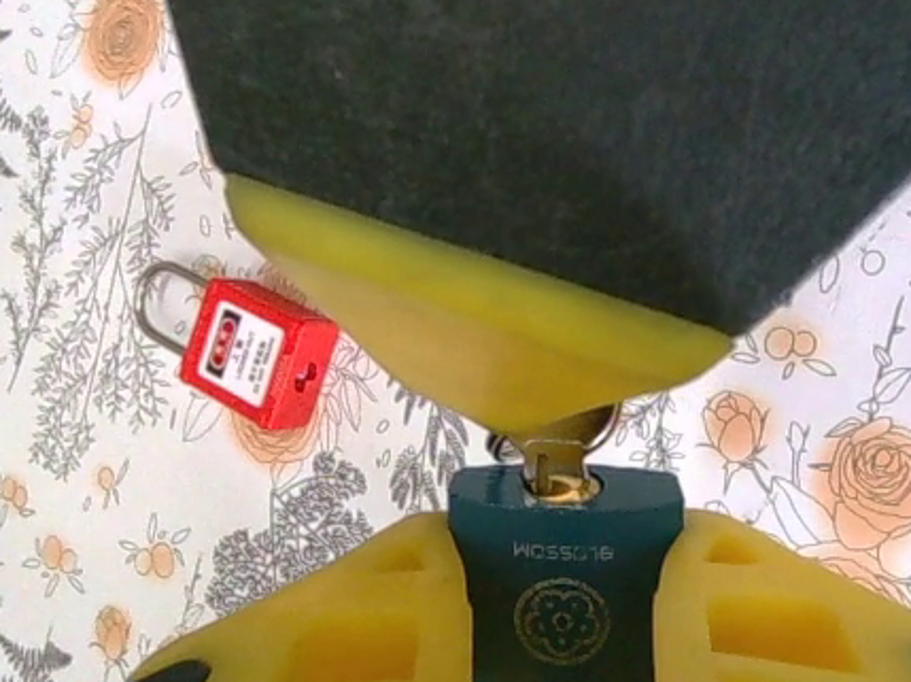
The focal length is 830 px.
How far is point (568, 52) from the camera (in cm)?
4.5
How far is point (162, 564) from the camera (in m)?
0.307
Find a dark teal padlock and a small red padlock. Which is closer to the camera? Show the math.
Dark teal padlock: at (561, 572), depth: about 8.2 cm
Small red padlock: at (258, 349), depth: about 27.2 cm
Depths: 8.2 < 27.2
Closer to the camera: dark teal padlock
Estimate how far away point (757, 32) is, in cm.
4.3
